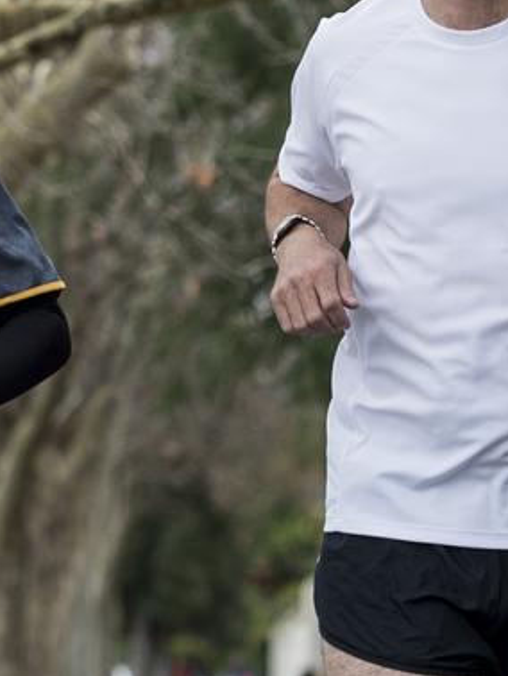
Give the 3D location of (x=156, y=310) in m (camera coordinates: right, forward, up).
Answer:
(-0.89, 58.35, 0.25)

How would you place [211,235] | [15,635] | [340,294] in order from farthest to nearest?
[15,635] > [211,235] > [340,294]

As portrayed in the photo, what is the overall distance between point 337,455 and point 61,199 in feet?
135

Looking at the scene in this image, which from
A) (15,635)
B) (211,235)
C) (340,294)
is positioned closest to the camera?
(340,294)

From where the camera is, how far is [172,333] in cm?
4931

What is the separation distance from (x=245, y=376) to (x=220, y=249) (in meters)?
2.56

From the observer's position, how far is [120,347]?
61.7 meters

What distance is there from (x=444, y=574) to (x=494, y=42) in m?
0.86

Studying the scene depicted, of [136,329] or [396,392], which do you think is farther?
[136,329]

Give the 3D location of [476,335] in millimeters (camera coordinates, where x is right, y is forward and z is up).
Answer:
(347, 9955, 4)

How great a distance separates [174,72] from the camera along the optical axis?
43429mm

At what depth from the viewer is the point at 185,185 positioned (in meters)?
45.9

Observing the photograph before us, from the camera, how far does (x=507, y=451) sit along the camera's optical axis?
32.8 ft

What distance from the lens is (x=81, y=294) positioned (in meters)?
56.5

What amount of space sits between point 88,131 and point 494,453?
38620mm

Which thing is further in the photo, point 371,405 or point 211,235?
point 211,235

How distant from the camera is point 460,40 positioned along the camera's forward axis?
402 inches

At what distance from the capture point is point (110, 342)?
202 ft

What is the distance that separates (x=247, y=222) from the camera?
140ft

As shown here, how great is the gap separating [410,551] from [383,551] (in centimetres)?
7

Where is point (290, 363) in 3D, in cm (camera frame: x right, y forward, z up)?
(24, 4220, -17)

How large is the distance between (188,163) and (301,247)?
3419cm
